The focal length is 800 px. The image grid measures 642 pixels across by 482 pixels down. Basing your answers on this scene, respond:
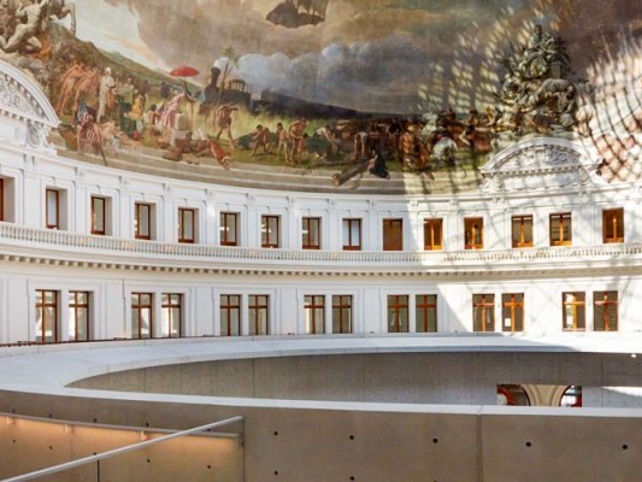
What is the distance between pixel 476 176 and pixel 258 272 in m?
13.3

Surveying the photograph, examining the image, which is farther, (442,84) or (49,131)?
(442,84)

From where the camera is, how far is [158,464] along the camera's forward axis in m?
8.62

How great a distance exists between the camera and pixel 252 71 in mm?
42295

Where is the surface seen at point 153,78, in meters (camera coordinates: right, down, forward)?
(-8.07, -7.81, 38.54)

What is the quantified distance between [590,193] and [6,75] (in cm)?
2844

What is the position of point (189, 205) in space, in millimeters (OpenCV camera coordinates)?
(-6660, -1804, 40540)

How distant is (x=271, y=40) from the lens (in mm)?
42714

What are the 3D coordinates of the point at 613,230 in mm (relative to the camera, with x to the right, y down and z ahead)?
(15075, -528, 40721)

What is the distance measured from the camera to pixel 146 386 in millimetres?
22566

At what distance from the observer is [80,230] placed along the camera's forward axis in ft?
117

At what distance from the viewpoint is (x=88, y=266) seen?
3533 centimetres

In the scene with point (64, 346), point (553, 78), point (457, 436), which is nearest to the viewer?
point (457, 436)

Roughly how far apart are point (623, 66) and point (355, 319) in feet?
62.4

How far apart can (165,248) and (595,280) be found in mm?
21716

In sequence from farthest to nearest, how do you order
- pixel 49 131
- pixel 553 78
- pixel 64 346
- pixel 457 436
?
pixel 553 78
pixel 49 131
pixel 64 346
pixel 457 436

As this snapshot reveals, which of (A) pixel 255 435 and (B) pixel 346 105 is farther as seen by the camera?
(B) pixel 346 105

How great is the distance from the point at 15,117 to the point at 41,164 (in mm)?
2388

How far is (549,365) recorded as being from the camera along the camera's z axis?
3192 cm

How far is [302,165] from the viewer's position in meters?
43.6

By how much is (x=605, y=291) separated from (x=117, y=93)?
25876mm

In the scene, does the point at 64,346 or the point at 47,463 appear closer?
the point at 47,463

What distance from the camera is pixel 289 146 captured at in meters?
43.2
